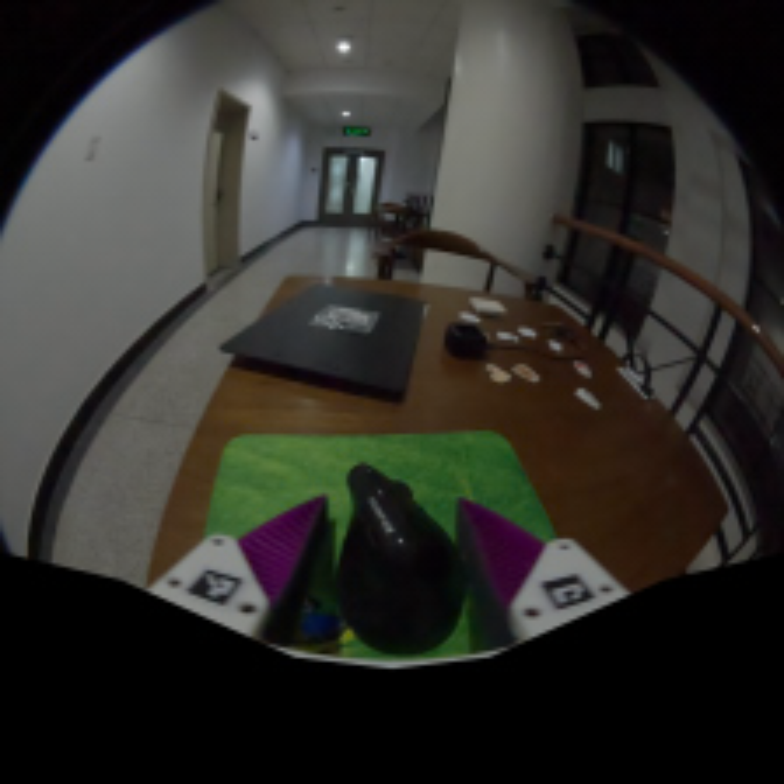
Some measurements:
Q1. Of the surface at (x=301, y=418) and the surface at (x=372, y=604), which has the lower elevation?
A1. the surface at (x=301, y=418)

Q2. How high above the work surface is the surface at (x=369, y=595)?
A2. 6.0 cm

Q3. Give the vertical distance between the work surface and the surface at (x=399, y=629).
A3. 5.0 cm

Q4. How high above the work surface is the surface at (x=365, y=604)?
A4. 5.6 cm

